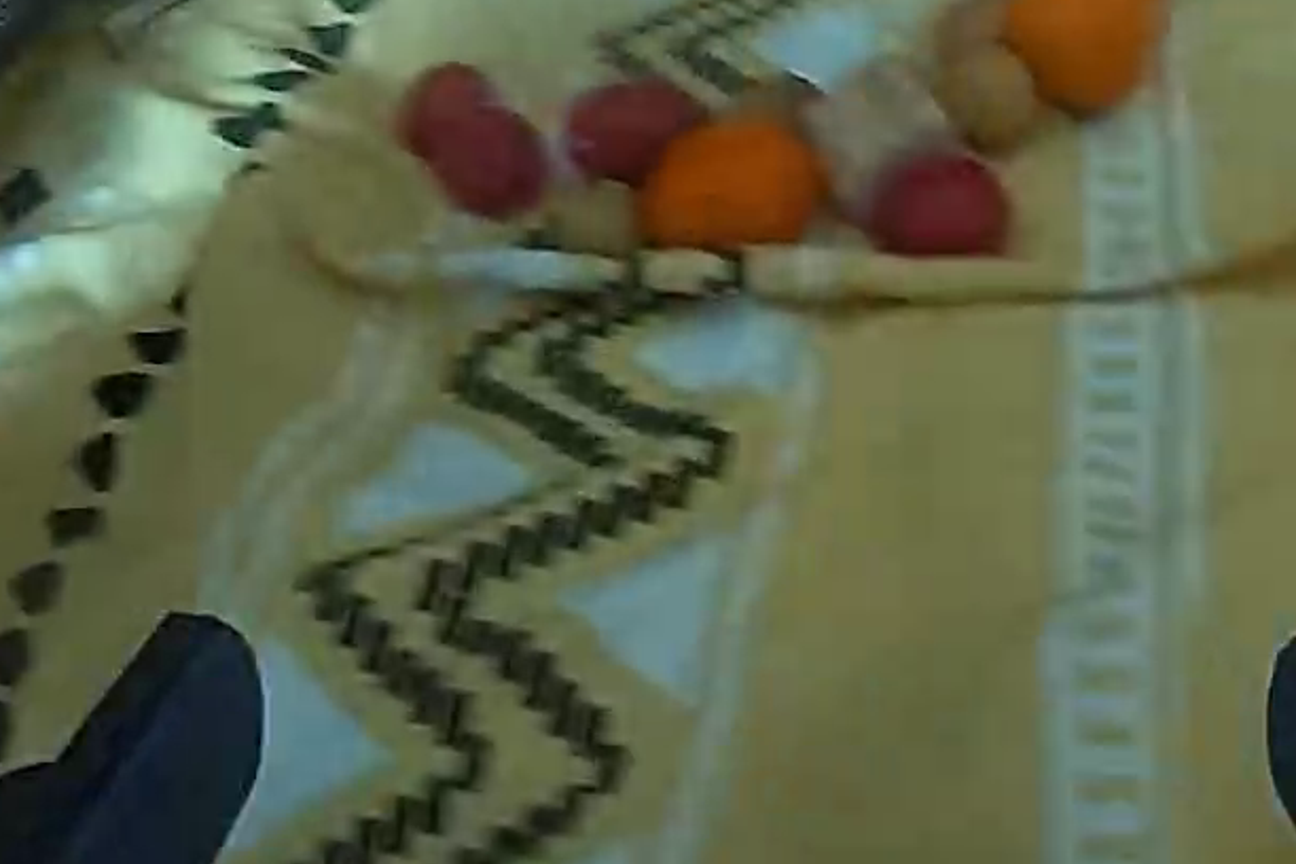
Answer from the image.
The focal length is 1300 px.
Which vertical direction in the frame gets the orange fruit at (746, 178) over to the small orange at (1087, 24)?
up
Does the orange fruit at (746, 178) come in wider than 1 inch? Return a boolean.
True
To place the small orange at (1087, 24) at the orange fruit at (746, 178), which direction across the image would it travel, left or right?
left
